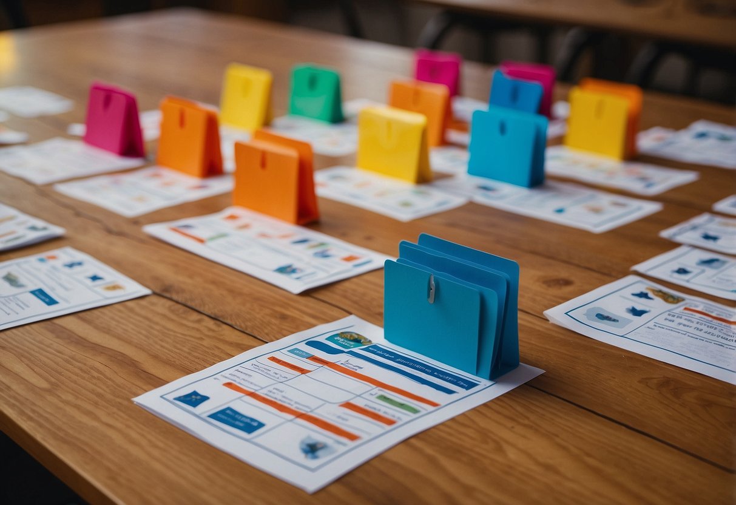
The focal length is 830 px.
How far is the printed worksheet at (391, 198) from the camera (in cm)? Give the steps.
Edge pixels: (316, 173), (456, 207)
Real size ~ 25.0 cm
Size in pixels = sqrt((456 - 316)**2 + (207 - 173)**2) = 144 px
Distance = focal length * real size / size in pixels = 830 * 25.0 / 144 = 144.1 cm
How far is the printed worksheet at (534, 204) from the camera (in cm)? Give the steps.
Edge pixels: (444, 178), (636, 220)
Real size ~ 33.6 cm
Size in pixels = sqrt((636 - 444)**2 + (220 - 178)**2) = 197 px
Distance = focal length * real size / size in pixels = 830 * 33.6 / 197 = 141.6 cm
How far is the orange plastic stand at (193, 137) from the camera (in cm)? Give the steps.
Edge pixels: (190, 100), (190, 176)
Real size ~ 13.7 cm
Size in pixels = 176 - 100 = 76 px
Distance = focal length * real size / size in pixels = 830 * 13.7 / 76 = 149.6 cm
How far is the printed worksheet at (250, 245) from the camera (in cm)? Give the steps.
Edge pixels: (144, 227), (388, 257)
Real size ~ 35.5 cm
Size in pixels = sqrt((388 - 144)**2 + (257 - 227)**2) = 246 px
Distance = focal length * real size / size in pixels = 830 * 35.5 / 246 = 119.8 cm
